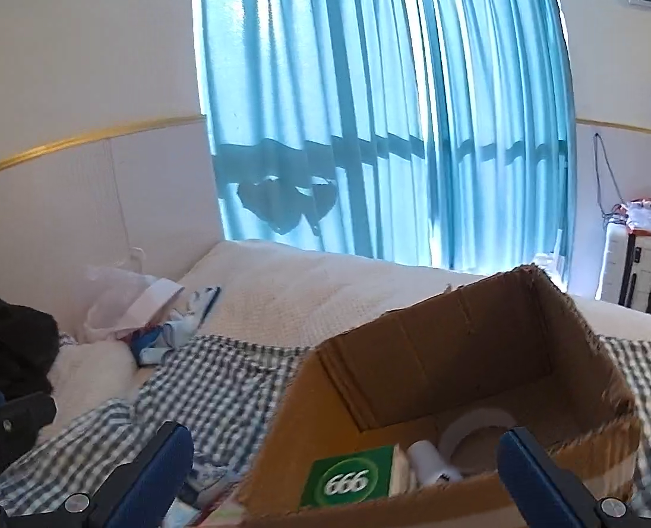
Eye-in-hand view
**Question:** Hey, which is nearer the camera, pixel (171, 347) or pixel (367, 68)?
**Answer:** Pixel (171, 347) is the nearer one.

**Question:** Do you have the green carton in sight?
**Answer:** yes

